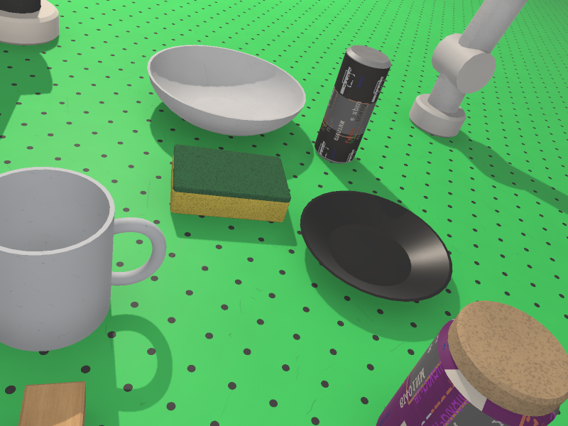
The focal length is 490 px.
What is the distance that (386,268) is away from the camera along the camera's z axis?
1.554 ft

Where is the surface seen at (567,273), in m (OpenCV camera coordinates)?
(0.318, 0.068, 0.550)

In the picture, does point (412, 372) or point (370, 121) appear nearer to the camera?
point (412, 372)

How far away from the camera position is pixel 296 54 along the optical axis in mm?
870

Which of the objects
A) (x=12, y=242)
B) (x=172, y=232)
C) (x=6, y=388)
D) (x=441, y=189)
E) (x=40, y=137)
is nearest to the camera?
(x=6, y=388)

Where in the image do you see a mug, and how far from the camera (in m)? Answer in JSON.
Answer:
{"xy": [67, 277], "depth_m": 0.293}

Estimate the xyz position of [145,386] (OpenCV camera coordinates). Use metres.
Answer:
(-0.092, 0.115, 0.325)

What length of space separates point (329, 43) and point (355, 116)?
1.477 feet

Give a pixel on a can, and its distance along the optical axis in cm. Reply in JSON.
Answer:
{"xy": [351, 103], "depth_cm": 55.7}

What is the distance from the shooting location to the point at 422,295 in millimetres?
430

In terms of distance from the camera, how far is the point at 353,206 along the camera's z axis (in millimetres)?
523

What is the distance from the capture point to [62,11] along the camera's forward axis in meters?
0.760

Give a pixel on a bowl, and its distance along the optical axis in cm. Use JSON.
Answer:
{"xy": [225, 89], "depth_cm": 67.5}

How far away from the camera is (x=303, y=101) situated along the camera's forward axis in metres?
0.607

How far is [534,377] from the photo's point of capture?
0.248 meters

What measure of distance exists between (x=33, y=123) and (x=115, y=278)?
0.852 feet

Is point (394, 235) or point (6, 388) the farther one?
point (394, 235)

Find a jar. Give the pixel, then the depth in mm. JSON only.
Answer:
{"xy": [484, 373], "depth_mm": 244}

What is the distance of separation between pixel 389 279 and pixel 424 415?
0.627 ft

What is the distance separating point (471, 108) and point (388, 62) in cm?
40.1

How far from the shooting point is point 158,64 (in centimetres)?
61.2
